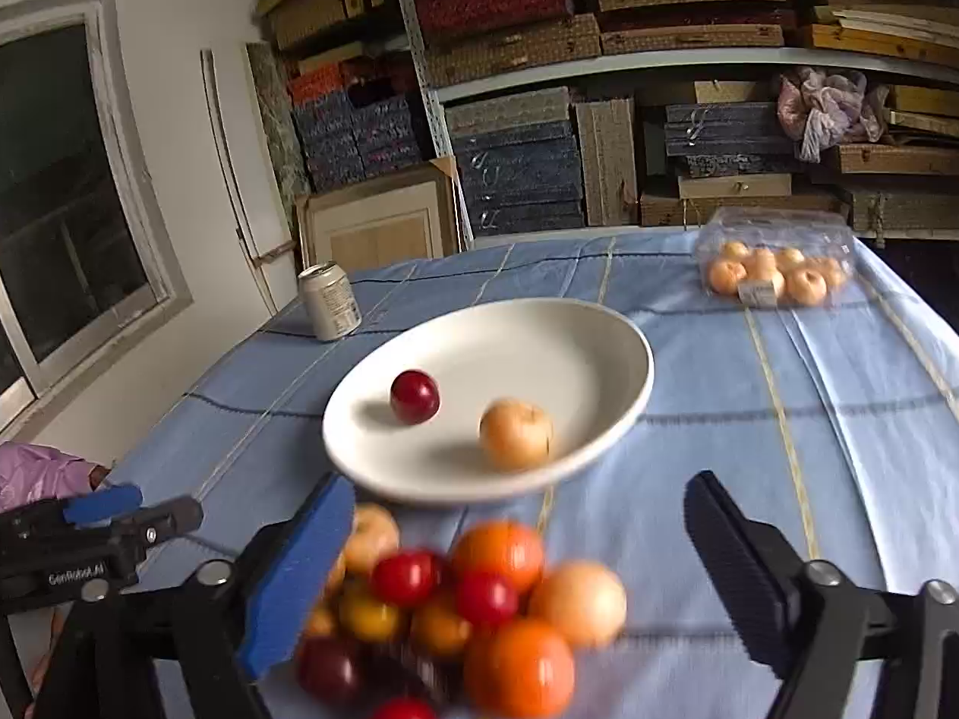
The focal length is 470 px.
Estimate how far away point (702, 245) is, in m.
0.461
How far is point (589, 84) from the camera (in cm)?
126.9
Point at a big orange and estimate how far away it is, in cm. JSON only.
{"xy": [506, 548], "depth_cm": 20.8}
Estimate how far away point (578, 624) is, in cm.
18.3
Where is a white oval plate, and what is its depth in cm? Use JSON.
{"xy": [577, 359], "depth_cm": 39.9}
